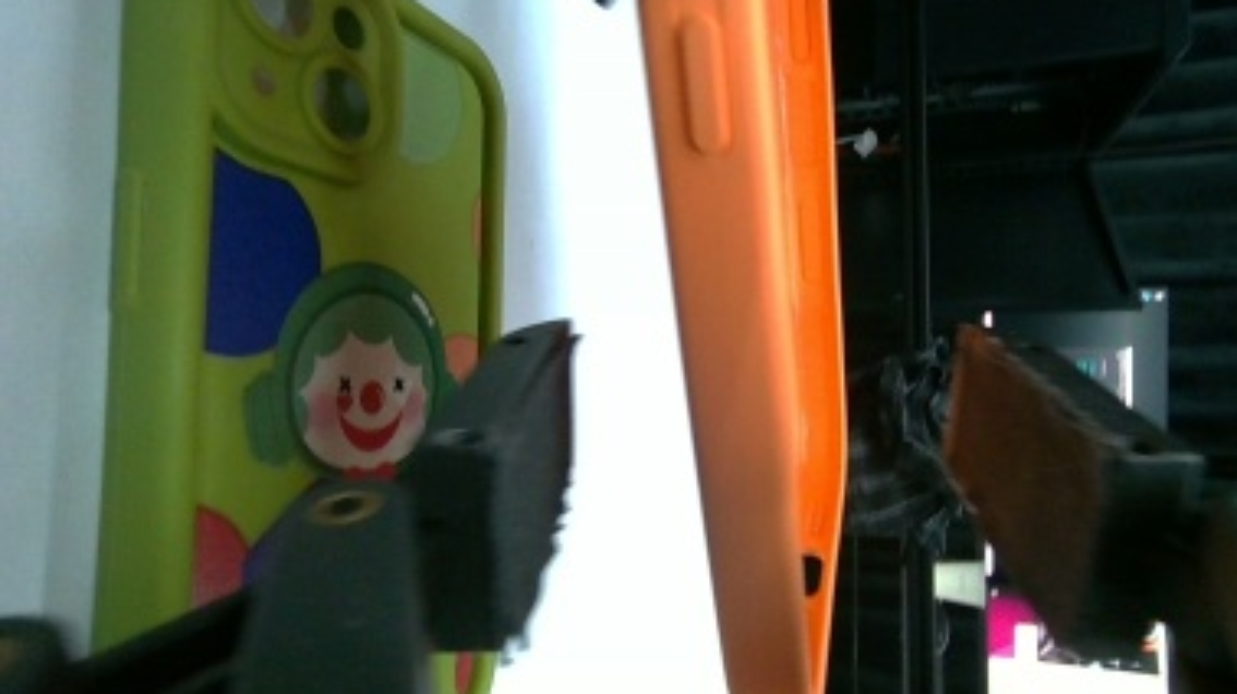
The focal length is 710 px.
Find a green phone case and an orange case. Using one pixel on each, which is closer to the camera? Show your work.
Green phone case: pixel (305, 276), depth: about 11.5 cm
Orange case: pixel (711, 50), depth: about 6.2 cm
Comparison: 6.2 < 11.5
Answer: orange case
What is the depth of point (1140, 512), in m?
0.069
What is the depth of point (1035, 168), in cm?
138.0
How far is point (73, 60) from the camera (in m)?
0.094
